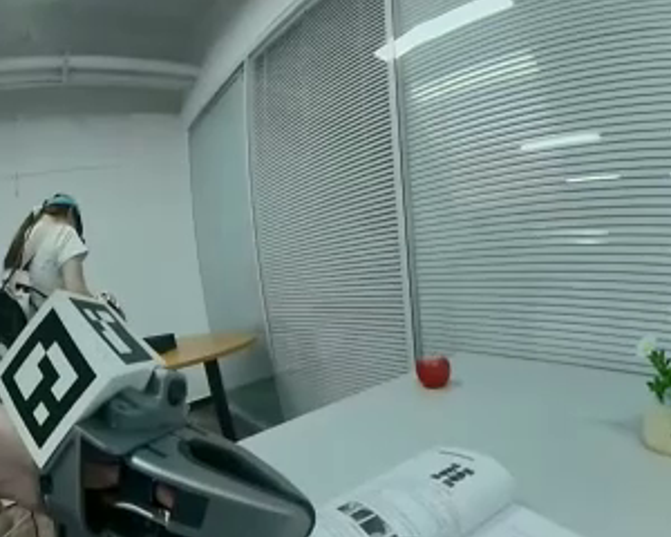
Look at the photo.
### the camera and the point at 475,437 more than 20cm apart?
Yes

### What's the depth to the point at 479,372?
31.2in

